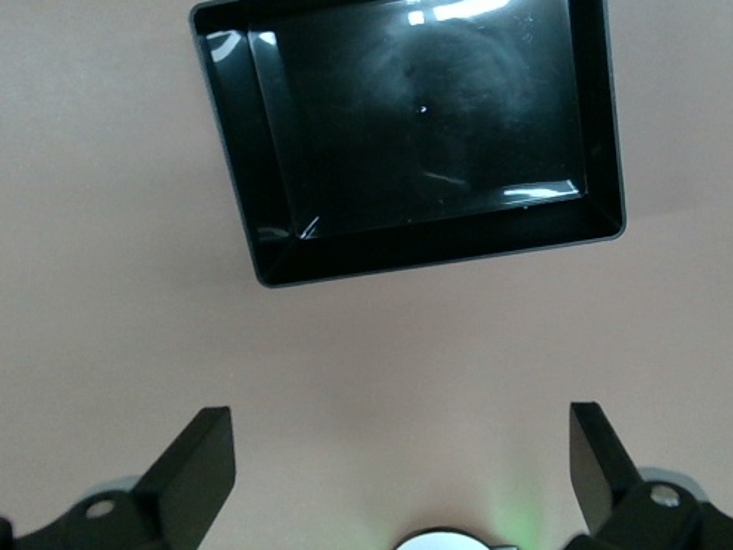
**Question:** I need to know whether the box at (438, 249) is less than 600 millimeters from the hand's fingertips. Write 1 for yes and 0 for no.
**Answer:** 1

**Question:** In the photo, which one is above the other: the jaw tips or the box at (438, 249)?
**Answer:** the box at (438, 249)

